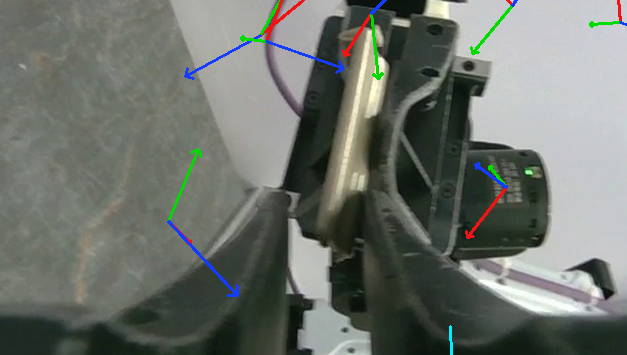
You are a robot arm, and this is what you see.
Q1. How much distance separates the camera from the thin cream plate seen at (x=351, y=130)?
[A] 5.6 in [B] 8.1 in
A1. [A]

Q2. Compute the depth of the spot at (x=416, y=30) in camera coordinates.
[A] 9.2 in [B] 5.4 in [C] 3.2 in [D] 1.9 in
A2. [A]

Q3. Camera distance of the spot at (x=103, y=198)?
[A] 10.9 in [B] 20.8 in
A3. [B]

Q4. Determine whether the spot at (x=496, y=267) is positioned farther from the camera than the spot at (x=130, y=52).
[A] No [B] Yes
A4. [A]

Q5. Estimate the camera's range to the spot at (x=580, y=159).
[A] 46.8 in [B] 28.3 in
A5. [B]

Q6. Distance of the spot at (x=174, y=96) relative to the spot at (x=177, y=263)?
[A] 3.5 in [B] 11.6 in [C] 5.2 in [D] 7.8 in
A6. [D]

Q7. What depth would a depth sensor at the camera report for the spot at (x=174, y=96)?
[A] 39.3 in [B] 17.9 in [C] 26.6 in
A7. [C]

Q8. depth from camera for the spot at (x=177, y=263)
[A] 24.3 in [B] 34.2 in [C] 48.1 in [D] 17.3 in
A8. [A]

